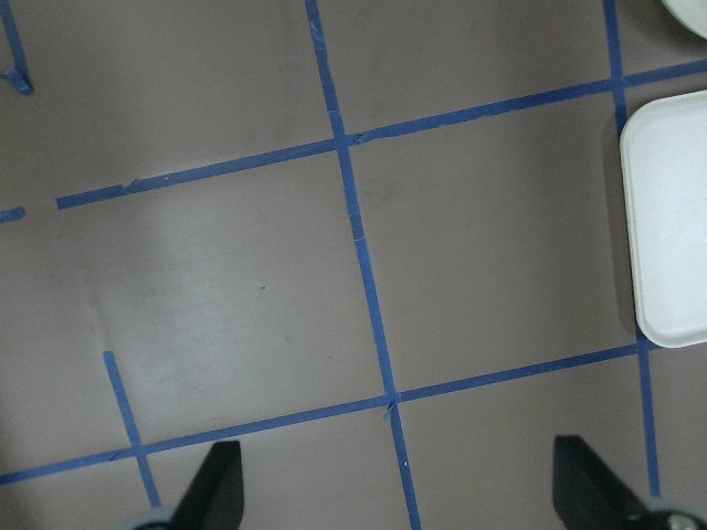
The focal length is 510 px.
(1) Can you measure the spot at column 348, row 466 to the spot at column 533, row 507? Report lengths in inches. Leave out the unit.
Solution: 7.5
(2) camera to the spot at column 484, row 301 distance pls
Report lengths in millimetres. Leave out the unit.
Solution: 468
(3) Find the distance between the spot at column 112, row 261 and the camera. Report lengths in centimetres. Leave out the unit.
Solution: 45.3
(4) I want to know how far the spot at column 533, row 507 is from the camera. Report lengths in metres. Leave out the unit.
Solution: 0.511
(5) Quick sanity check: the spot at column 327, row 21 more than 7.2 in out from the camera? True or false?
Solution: true
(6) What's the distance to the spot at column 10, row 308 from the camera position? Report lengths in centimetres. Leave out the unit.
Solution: 46.0
